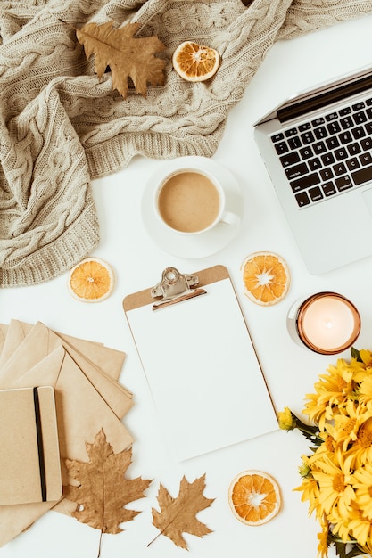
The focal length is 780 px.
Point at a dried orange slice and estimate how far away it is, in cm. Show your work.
Position in the image: (254, 497)
Edges: (245, 471), (262, 523)
Apparent span = √((262 - 245)² + (523 - 471)²) = 55 px
True span ≈ 7.0 cm
Depth = focal length · true span / apparent span = 780 · 7.0 / 55 = 99.3 cm
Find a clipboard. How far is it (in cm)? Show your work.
Position in the image: (200, 362)
Edges: (169, 267), (227, 446)
Apparent span = √((227 - 169)² + (446 - 267)²) = 188 px
True span ≈ 24.1 cm
Depth = focal length · true span / apparent span = 780 · 24.1 / 188 = 100.0 cm
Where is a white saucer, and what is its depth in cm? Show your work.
Position in the image: (194, 240)
Edges: (175, 255), (214, 160)
Apparent span = √((214 - 175)² + (255 - 160)²) = 103 px
True span ≈ 13.3 cm
Depth = focal length · true span / apparent span = 780 · 13.3 / 103 = 100.7 cm
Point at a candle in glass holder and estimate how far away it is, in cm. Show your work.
Position in the image: (325, 323)
Edges: (287, 318), (359, 327)
Apparent span = √((359 - 287)² + (327 - 318)²) = 73 px
True span ≈ 9.0 cm
Depth = focal length · true span / apparent span = 780 · 9.0 / 73 = 96.2 cm
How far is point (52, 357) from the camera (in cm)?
99.9
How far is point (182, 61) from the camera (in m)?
1.04
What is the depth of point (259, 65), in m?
1.03
